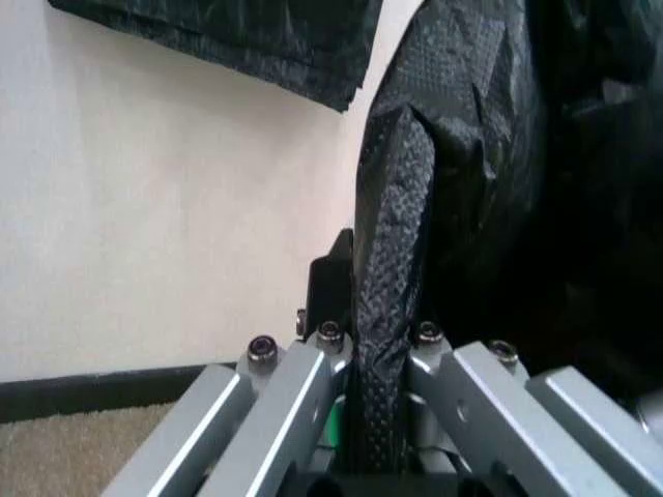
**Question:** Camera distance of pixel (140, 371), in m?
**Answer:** 0.499 m

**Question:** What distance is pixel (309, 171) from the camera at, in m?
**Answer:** 0.472 m

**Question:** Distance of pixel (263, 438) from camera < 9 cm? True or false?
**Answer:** true

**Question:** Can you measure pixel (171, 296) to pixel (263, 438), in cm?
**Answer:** 45.7 cm

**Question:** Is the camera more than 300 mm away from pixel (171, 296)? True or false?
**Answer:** true

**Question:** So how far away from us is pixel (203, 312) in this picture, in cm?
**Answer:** 50.0 cm

